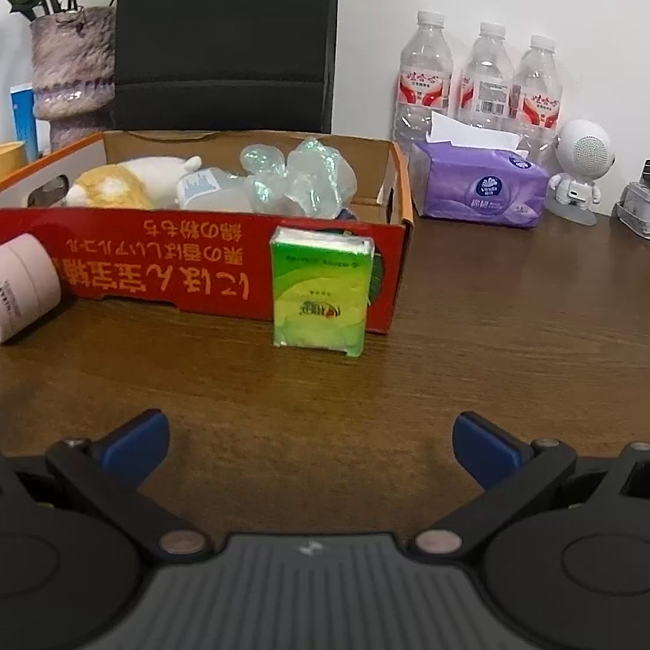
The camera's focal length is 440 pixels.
From the image, the width of the green tissue pack is estimated at five centimetres.
